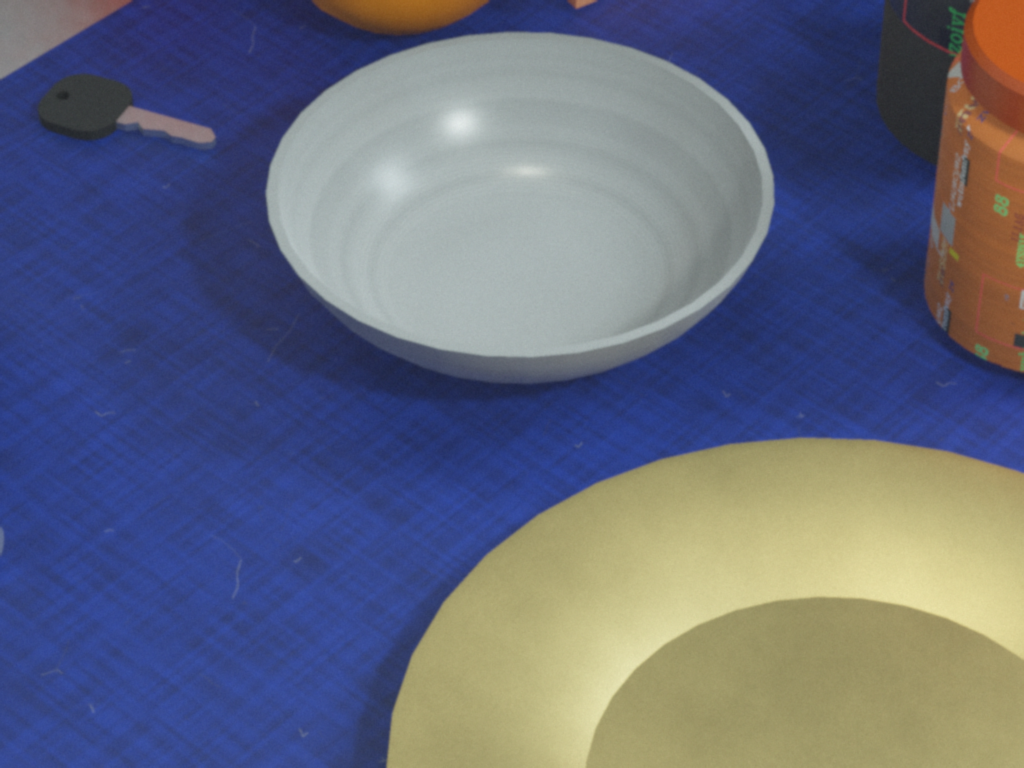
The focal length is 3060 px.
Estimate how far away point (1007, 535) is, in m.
0.757
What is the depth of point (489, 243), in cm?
85.1
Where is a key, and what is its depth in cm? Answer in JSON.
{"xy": [109, 112], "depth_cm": 89.5}
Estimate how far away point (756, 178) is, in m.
0.823
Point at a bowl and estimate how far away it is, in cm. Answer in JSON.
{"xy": [520, 204], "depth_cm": 86.3}
